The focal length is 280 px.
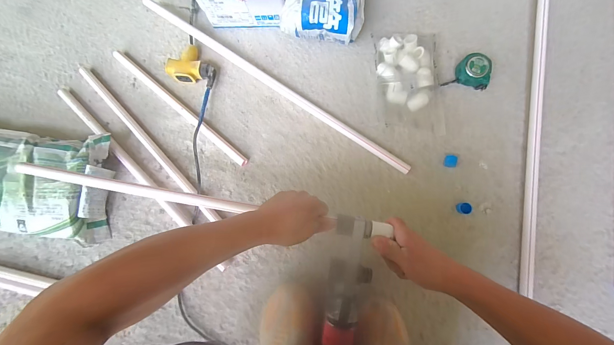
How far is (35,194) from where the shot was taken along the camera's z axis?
0.575 m

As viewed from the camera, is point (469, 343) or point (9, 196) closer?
point (469, 343)

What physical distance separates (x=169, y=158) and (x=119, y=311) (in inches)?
16.75

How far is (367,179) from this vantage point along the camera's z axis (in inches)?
23.33

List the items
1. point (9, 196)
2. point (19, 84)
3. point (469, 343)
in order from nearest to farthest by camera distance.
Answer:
1. point (469, 343)
2. point (9, 196)
3. point (19, 84)

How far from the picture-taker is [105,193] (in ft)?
2.061

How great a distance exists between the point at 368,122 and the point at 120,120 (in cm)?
59.1

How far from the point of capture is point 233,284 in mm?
589

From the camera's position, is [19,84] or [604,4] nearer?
[604,4]

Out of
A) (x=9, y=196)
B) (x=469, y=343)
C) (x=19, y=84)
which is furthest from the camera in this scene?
(x=19, y=84)

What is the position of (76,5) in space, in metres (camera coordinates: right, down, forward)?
(-0.622, -0.451, 0.746)

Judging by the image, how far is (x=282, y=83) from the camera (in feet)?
2.140

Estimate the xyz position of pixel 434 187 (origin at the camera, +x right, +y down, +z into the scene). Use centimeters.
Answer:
(26.8, 3.1, 58.1)

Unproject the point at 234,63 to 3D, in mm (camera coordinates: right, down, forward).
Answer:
(-176, -264, 671)

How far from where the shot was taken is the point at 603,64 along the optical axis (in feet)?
1.936

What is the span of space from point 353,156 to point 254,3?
1.326ft

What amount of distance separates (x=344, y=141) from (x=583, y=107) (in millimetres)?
497

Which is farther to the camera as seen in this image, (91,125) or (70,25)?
(70,25)

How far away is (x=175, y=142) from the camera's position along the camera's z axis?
658mm

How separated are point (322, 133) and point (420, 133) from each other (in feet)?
0.688

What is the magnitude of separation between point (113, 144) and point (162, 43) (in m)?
0.285

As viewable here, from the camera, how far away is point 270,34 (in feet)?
2.252

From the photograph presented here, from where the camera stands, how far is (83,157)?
0.590 m
